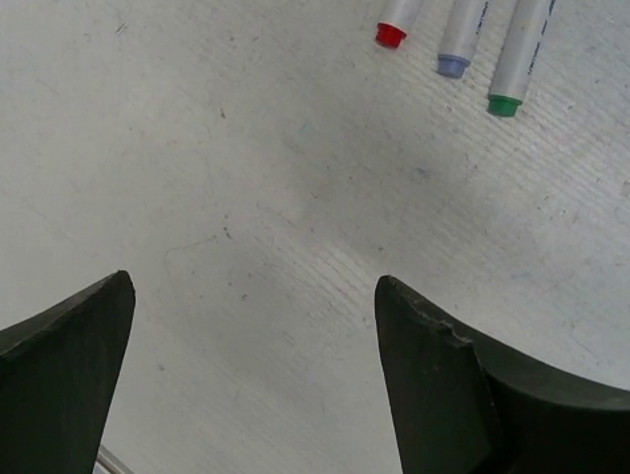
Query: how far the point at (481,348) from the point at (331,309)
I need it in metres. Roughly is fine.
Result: Around 0.16 m.
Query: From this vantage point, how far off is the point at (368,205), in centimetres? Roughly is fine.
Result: About 24 cm.
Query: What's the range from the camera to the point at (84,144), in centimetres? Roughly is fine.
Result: Around 26 cm.
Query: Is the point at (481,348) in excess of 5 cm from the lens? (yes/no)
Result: Yes
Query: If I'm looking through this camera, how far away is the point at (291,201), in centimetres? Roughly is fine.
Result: Approximately 25 cm.
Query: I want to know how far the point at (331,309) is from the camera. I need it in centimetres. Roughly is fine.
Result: The camera is 25 cm from the point at (331,309).
